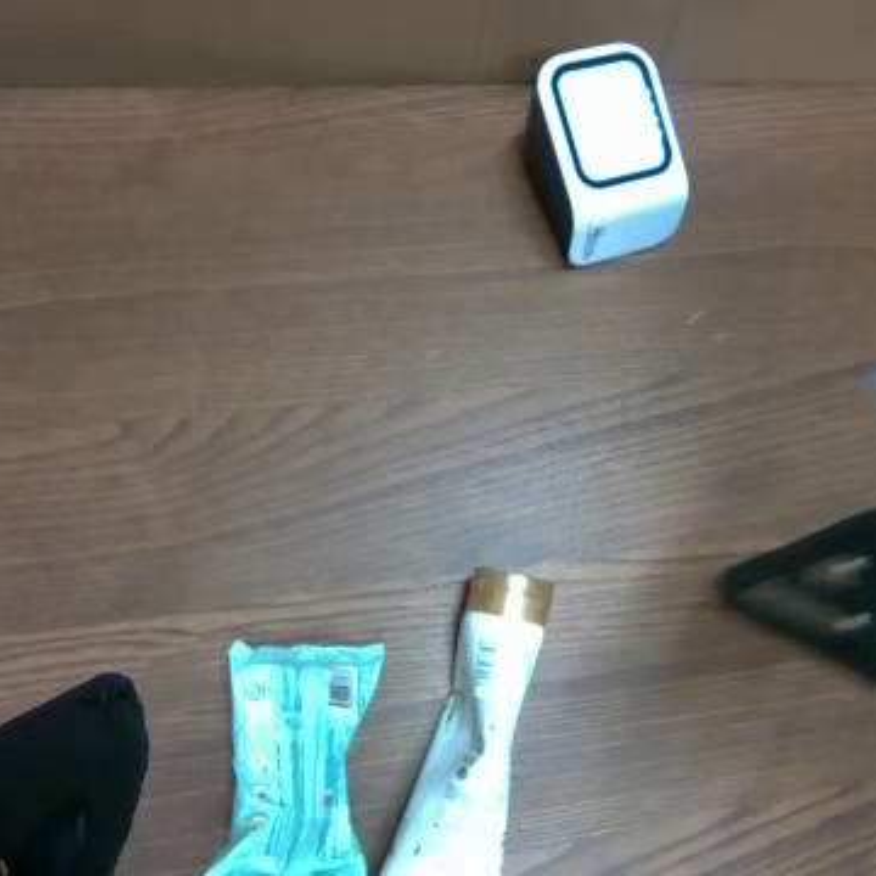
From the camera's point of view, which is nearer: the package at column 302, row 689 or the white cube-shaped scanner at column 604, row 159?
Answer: The package
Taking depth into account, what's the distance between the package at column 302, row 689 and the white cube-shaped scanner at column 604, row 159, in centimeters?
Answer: Roughly 38.2 cm
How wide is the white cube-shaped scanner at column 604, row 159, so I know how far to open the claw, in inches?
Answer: Roughly 4.0 in
